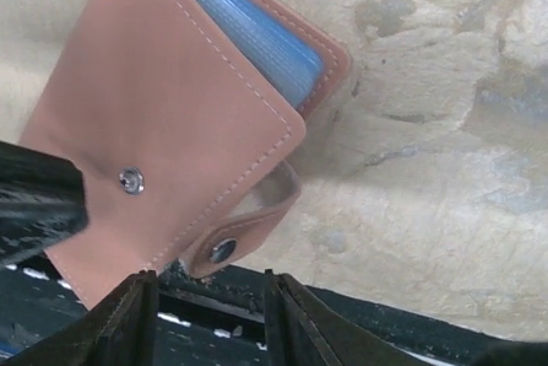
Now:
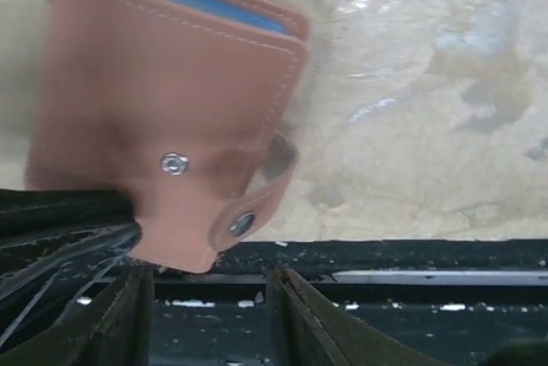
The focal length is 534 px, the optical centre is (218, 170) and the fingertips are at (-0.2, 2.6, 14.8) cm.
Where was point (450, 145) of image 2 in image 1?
[472, 216]
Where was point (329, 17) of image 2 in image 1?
[368, 46]
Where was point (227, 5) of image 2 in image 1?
[265, 15]
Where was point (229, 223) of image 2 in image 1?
[204, 246]
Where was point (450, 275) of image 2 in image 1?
out of view
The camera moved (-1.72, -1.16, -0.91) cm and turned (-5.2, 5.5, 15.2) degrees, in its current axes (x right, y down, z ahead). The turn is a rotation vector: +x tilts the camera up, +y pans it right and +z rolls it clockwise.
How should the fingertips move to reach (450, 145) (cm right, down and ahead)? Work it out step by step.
Same point in image 1: (472, 216)
Lens distortion: small
Corrected for the turn = (472, 216) rotated by (5.2, -5.5, -15.2) degrees = (409, 108)
Shift in x = 409 - 450 = -41 px
Pixels from centre = 409 - 218 = 191 px
Depth = (focal length × move right - pixels from centre × move ahead) / shift = (534 × (-1.72) - 191 × (-0.91)) / (-41) = (-918.48 - (-173.81)) / (-41) = -744.67 / (-41) = 18.2 cm
Right of the camera = (x - centre x) × depth / focal length = (450 - 218) × 18.2 / 534 = 7.9 cm
Down from the camera = (y - centre y) × depth / focal length = (145 - 170) × 18.2 / 534 = -0.9 cm
Offset = (right, down, depth) - fingertips = (7.9, -0.9, 18.2) - (-0.2, 2.6, 14.8) = (8.1, -3.5, 3.4) cm
If I closed now, would that point be between the fingertips? no
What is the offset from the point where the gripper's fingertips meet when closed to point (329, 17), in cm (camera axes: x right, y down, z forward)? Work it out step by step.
Same point in image 1: (368, 46)
Lens distortion: small
Corrected for the turn = (368, 46) rotated by (5.2, -5.5, -15.2) degrees = (274, -32)
Shift in x = 274 - 329 = -55 px
Pixels from centre = 274 - 218 = 56 px
Depth = (focal length × move right - pixels from centre × move ahead) / shift = (534 × (-1.72) - 56 × (-0.91)) / (-55) = (-918.48 - (-50.96)) / (-55) = -867.52 / (-55) = 15.8 cm
Right of the camera = (x - centre x) × depth / focal length = (329 - 218) × 15.8 / 534 = 3.3 cm
Down from the camera = (y - centre y) × depth / focal length = (17 - 170) × 15.8 / 534 = -4.5 cm
Offset = (right, down, depth) - fingertips = (3.3, -4.5, 15.8) - (-0.2, 2.6, 14.8) = (3.5, -7.1, 1.0) cm
If I closed now, would that point be between the fingertips? no
